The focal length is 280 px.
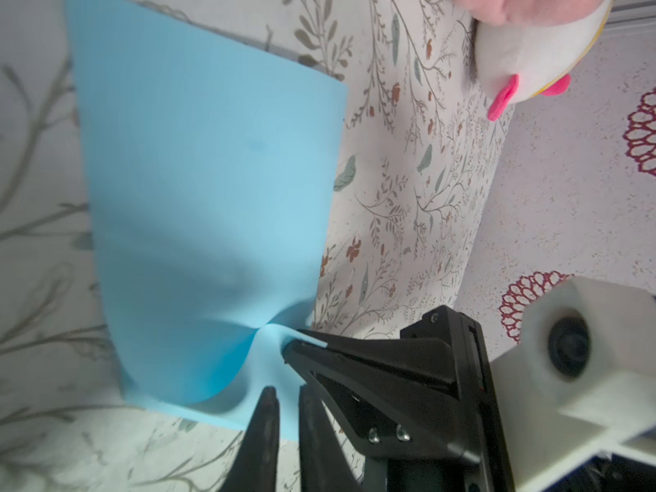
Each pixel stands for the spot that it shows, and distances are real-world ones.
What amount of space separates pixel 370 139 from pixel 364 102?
0.069ft

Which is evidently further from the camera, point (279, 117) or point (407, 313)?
point (407, 313)

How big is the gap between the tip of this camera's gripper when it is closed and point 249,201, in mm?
69

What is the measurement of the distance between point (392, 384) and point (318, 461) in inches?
2.91

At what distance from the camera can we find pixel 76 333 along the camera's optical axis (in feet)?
0.212

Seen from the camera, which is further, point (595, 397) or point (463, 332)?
point (463, 332)

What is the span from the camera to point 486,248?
0.682m

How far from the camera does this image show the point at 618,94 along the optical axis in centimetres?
58.6

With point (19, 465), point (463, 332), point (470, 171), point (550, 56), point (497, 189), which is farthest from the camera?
point (497, 189)

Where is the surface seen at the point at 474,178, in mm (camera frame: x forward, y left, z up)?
(456, -219, 97)

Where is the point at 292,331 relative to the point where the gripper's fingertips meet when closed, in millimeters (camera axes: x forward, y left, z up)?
(43, 5, 10)

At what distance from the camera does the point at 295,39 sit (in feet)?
0.332

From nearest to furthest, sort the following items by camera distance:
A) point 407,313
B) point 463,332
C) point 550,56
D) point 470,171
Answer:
point 463,332, point 550,56, point 407,313, point 470,171

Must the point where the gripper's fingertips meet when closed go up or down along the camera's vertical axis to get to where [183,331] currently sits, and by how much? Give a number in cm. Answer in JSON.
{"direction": "up", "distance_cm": 2.2}

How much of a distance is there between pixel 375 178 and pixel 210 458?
0.168m

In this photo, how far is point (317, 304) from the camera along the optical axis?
16.4 centimetres

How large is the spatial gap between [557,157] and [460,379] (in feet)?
2.186

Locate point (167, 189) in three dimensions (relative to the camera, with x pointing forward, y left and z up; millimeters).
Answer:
(75, 48, 16)

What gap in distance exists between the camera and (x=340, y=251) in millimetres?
170

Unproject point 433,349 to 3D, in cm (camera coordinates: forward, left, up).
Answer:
(14.7, -5.2, -4.9)

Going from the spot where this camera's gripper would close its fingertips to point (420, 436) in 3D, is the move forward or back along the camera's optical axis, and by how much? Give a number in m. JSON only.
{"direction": "forward", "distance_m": 0.029}

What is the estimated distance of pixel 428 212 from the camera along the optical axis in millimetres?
305

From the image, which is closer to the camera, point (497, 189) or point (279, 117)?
point (279, 117)

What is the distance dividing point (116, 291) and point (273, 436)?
0.186ft

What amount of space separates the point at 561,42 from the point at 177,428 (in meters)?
0.337

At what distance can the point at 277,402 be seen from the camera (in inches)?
3.24

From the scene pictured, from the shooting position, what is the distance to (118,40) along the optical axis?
0.190ft
